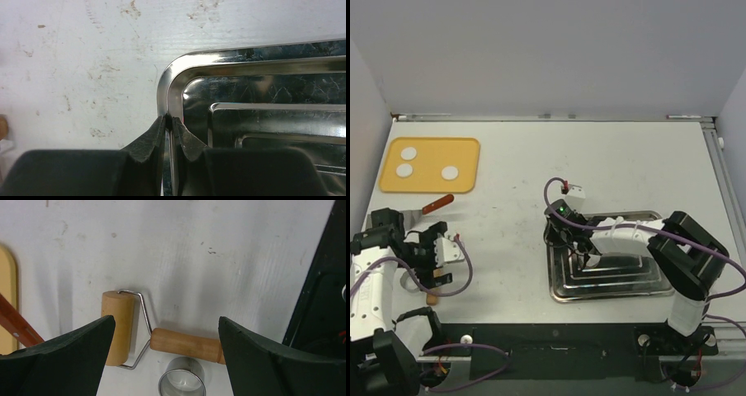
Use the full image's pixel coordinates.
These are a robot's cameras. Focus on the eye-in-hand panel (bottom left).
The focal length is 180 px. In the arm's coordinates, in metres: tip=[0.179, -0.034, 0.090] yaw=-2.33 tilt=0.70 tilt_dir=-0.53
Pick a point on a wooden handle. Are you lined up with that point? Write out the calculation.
Wooden handle: pixel (186, 345)
Going straight down, the gripper lands at: (181, 300)
Error right in the picture ≈ 0.010 m
Error up in the picture ≈ -0.050 m
Picture right, in the arm's axes = (cos(yaw), sin(yaw)) = (cos(-2.33), sin(-2.33)) = (-0.688, -0.725)
Picture up, in the arm's axes = (-sin(yaw), cos(yaw)) = (0.725, -0.688)
Move = error right × picture right + error up × picture up = 0.010 × (-0.688, -0.725) + (-0.050) × (0.725, -0.688) = (-0.043, 0.027) m
Target = tip + move = (0.179, -0.034) + (-0.043, 0.027) = (0.136, -0.007) m
Length of the move = √((-0.043)² + 0.027²) = 0.051 m
Lined up (within 0.02 m)? 0.051 ≥ 0.02, so no
